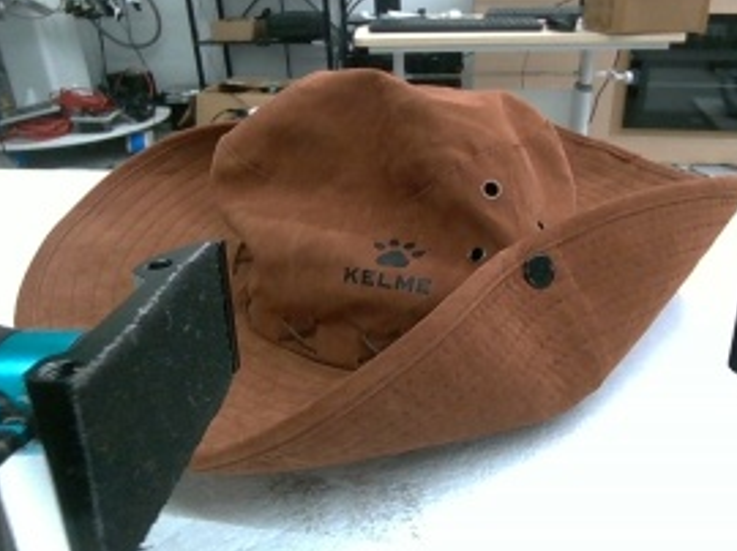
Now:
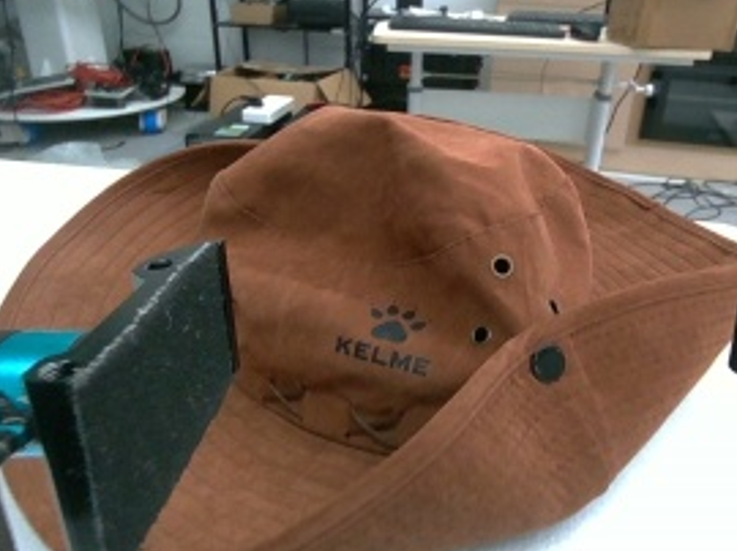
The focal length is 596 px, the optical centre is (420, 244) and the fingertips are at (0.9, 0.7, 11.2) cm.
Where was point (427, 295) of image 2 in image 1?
[424, 228]
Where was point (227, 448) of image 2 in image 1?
[250, 381]
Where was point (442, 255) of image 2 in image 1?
[436, 186]
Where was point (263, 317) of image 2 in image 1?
[274, 258]
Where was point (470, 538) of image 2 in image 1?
[479, 420]
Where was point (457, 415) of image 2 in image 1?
[459, 304]
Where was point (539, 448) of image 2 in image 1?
[536, 344]
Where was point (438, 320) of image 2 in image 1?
[436, 247]
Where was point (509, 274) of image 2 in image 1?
[498, 195]
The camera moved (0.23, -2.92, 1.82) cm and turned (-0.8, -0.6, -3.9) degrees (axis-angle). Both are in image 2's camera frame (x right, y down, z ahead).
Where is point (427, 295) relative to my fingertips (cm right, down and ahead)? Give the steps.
Match in image 1: (424, 228)
Lens distortion: small
Without the rotation = (424, 228) rotated by (0.8, 0.6, 3.9) degrees = (432, 220)
Shift in y = 220 − 295 = -75 px
Pixels from centre = 220 − 244 = -24 px
Depth = (focal length × move down − pixels from centre × move ahead) / shift = (596 × (-2.92) − (-24) × 1.82) / (-75) = (-1740.32 − (-43.68)) / (-75) = -1696.64 / (-75) = 22.6 cm
Right of the camera = (x − centre x) × depth / focal length = (427 − 420) × 22.6 / 596 = 0.3 cm
Down from the camera = (y − centre y) × depth / focal length = (295 − 244) × 22.6 / 596 = 1.9 cm
From the fingertips = (right, down, depth) − fingertips = (0.3, 1.9, 22.6) − (0.9, 0.7, 11.2) = (-0.6, 1.2, 11.4) cm
Is that point where the fingertips would close? no
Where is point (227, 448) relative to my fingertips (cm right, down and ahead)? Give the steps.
Match in image 1: (250, 381)
Lens distortion: small
Without the rotation = (250, 381) rotated by (0.8, 0.6, 3.9) degrees = (249, 360)
Shift in y = 360 − 448 = -88 px
Pixels from centre = 360 − 244 = 116 px
Depth = (focal length × move down − pixels from centre × move ahead) / shift = (596 × (-2.92) − 116 × 1.82) / (-88) = (-1740.32 − 211.12) / (-88) = -1951.44 / (-88) = 22.2 cm
Right of the camera = (x − centre x) × depth / focal length = (227 − 420) × 22.2 / 596 = -7.2 cm
Down from the camera = (y − centre y) × depth / focal length = (448 − 244) × 22.2 / 596 = 7.6 cm
From the fingertips = (right, down, depth) − fingertips = (-7.2, 7.6, 22.2) − (0.9, 0.7, 11.2) = (-8.1, 6.9, 11.0) cm
Is that point where the fingertips would close? no
